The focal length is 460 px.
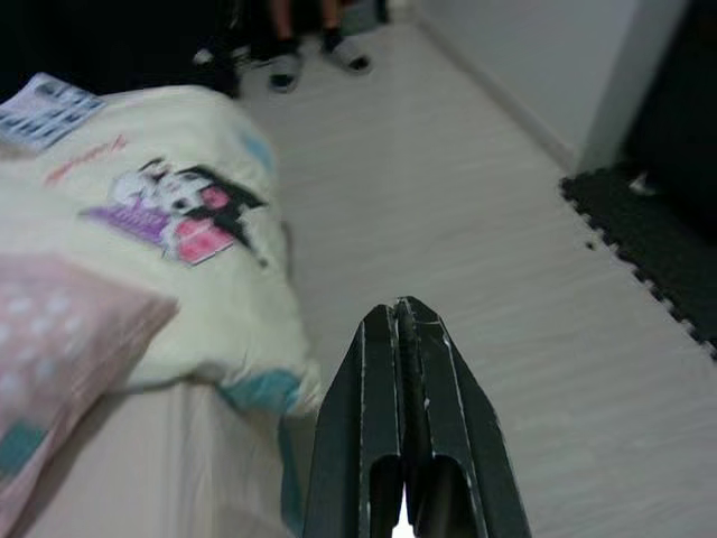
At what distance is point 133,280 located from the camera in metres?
0.465

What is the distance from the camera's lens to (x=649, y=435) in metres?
0.842

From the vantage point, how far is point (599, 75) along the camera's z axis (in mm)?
1017

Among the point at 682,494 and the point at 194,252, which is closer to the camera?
the point at 194,252

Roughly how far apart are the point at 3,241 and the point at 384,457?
0.607m

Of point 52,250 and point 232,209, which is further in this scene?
point 232,209

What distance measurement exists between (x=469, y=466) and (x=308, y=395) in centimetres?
46.1

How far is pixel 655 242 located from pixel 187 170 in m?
1.008

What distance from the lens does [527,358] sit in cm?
93.2

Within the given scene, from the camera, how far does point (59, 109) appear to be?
2.481ft

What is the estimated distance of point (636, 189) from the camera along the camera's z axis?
113.3 centimetres

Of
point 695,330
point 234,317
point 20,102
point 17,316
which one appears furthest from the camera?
point 695,330

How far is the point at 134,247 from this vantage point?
1.645ft

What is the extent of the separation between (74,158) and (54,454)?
0.432 m

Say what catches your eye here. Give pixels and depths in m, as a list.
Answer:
- pink pillow (67, 326): 0.365 m
- cream cartoon-print blanket (168, 213): 0.551 m

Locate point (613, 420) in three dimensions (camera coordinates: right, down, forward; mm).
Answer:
(471, 286, 857)

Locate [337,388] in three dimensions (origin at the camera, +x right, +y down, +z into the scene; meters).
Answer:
(-0.004, 0.020, 0.076)

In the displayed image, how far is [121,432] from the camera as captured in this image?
1.310ft
